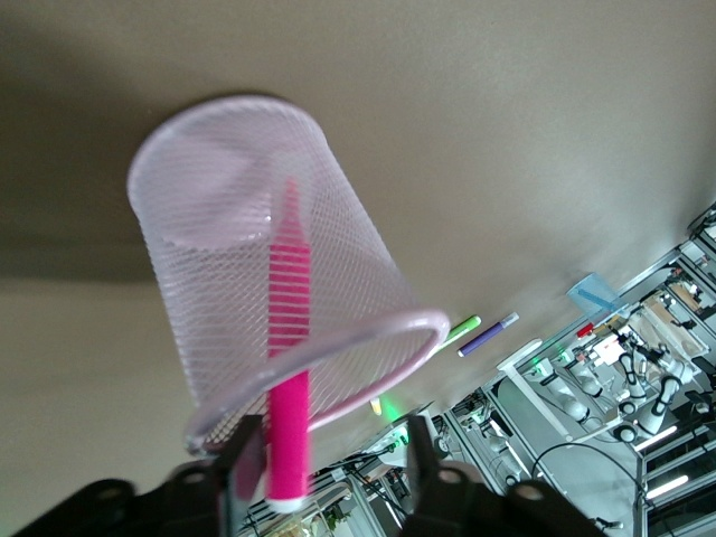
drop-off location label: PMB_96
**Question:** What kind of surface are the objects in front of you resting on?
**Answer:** A plain, light greyish-beige surface

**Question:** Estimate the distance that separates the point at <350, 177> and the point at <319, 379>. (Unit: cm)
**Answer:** about 10.5 cm

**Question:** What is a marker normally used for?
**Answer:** Writing or drawing

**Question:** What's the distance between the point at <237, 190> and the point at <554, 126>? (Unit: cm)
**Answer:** about 23.9 cm

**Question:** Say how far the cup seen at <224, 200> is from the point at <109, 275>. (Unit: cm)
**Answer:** about 7.9 cm

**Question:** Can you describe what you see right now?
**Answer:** A pink marker is between your gripper's fingers at a pale mesh holder lying on its side, with green and purple markers nearby and several robot arms in the background.

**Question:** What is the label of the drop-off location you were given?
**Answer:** The drop-off location label is PMB_96.

